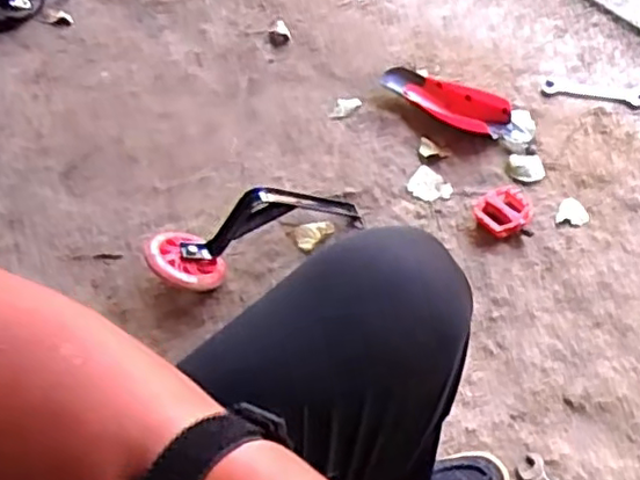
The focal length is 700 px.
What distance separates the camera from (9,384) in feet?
0.979

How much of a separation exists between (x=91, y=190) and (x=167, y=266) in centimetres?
26.5

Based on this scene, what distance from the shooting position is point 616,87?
3.628 ft

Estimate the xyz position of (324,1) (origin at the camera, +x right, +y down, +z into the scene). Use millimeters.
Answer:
(20, -467, 1430)

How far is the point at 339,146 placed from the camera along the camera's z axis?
46.26 inches

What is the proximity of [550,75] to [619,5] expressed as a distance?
0.649 feet

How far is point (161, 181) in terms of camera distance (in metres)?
1.191

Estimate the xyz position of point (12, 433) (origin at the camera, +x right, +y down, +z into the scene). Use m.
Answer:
(-0.111, 0.073, 0.297)

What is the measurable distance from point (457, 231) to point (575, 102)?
31.4cm

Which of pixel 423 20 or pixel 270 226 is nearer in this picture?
pixel 270 226

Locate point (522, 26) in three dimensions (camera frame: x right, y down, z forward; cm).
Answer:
(36.7, -38.8, 123.0)

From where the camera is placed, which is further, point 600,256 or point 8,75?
point 8,75

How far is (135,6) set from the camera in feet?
5.007

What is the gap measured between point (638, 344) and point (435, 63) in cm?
63.9

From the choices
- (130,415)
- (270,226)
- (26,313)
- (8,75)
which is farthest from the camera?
(8,75)

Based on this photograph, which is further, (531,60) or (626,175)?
(531,60)

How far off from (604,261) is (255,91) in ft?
2.313

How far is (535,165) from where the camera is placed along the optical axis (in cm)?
105.3

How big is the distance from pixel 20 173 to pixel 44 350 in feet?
3.461

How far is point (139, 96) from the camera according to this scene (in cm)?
134.4

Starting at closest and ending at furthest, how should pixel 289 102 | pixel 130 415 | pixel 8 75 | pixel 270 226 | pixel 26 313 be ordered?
1. pixel 130 415
2. pixel 26 313
3. pixel 270 226
4. pixel 289 102
5. pixel 8 75

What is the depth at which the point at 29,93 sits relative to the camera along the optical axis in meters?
1.422

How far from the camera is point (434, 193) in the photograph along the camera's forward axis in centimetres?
107.8
